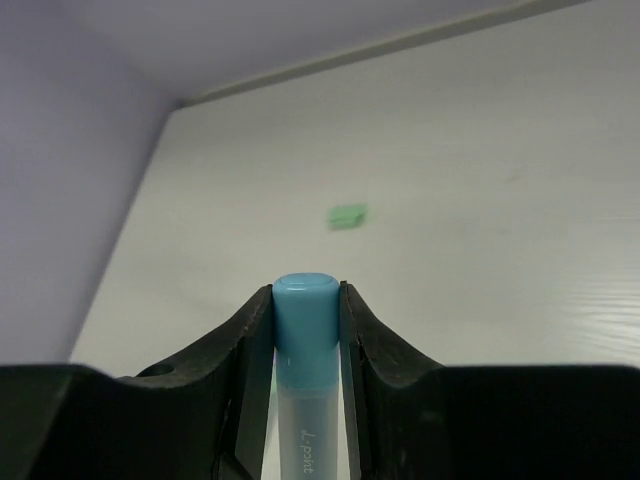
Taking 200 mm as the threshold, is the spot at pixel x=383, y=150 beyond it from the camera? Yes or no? yes
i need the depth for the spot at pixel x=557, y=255 307 mm or so.
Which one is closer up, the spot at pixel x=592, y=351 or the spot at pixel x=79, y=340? The closer one is the spot at pixel x=592, y=351.
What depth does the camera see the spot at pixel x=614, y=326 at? 271 mm or so.
